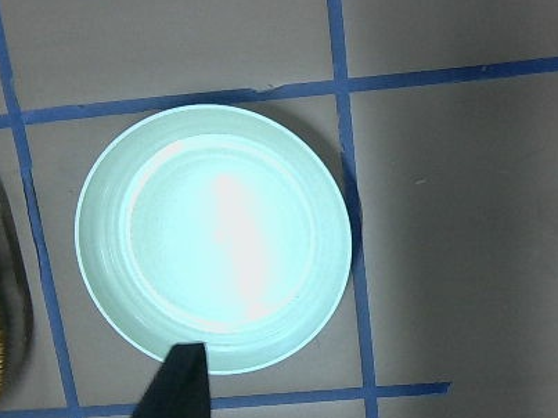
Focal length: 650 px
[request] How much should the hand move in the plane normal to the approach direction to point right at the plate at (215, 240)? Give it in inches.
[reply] 4.7 in to the left, then 2.1 in down
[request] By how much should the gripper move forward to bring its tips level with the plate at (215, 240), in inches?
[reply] 12.0 in
